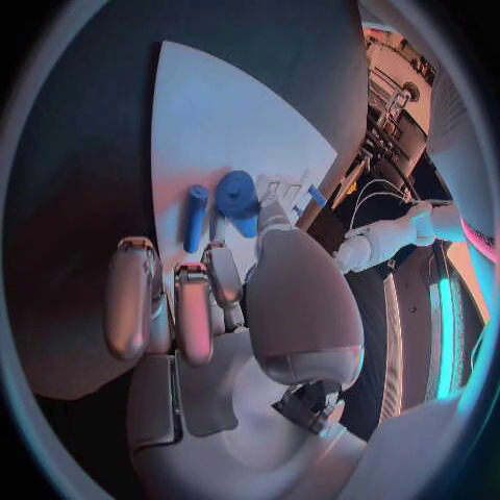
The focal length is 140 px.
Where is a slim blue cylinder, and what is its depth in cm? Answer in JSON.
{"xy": [194, 218], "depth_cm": 9.9}
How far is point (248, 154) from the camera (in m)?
0.117
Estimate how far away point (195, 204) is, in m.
0.092
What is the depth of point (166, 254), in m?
0.121
